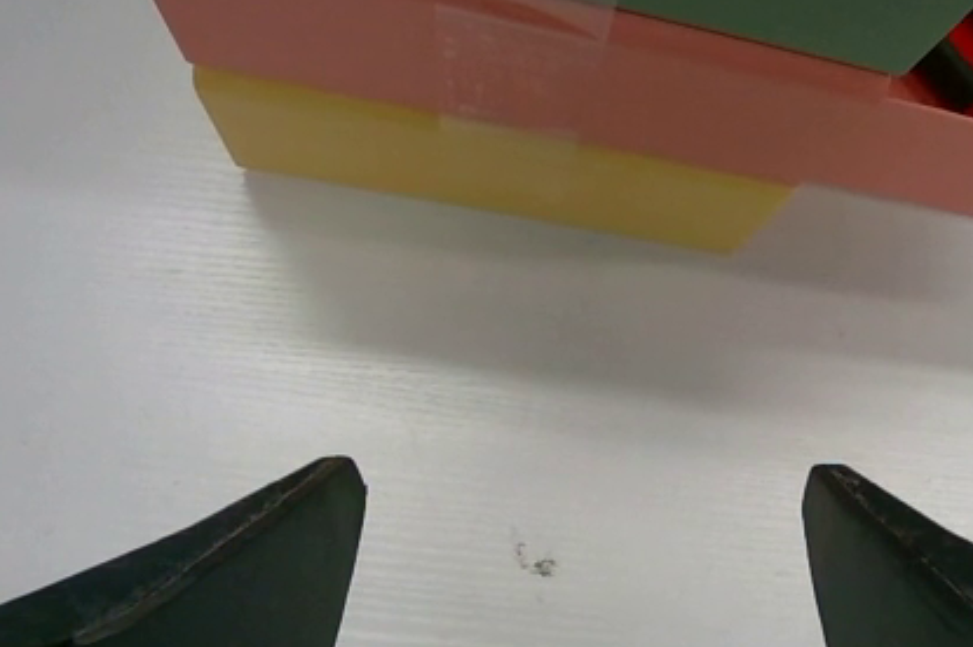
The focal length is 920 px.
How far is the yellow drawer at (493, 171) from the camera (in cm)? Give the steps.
Physical span ~ 19.5 cm
Endpoints: (208, 114), (760, 225)
Span in the image = sqrt((760 - 208)**2 + (225 - 114)**2) = 563 px
Distance from the camera = focal length * physical span / span in the image = 920 * 19.5 / 563 = 31.9 cm
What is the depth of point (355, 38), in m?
0.245
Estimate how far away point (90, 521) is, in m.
0.313
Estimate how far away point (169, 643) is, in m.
0.087
